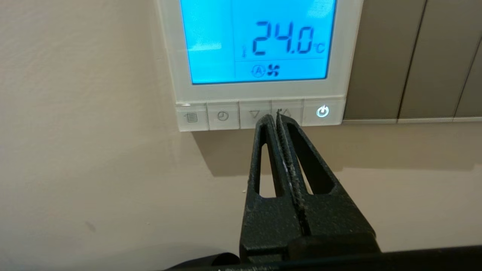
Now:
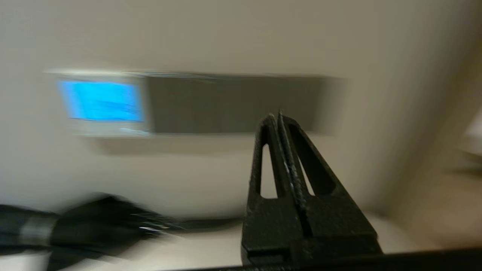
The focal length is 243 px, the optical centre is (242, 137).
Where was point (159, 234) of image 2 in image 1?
out of view
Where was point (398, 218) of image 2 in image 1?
out of view
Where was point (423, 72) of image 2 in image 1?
out of view
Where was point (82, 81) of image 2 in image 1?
out of view
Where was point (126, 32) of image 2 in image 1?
out of view
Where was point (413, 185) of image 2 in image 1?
out of view
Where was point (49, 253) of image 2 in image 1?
out of view
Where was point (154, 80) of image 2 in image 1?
out of view
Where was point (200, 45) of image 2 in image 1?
out of view
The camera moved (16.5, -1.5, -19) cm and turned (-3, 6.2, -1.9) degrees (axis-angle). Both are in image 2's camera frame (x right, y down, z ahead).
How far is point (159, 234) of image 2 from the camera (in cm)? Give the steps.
In image 1: out of view, so can't triangulate
Depth by eye ≈ 41.6 cm
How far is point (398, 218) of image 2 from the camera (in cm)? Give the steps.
In image 1: out of view, so can't triangulate
Depth by eye ≈ 46.1 cm
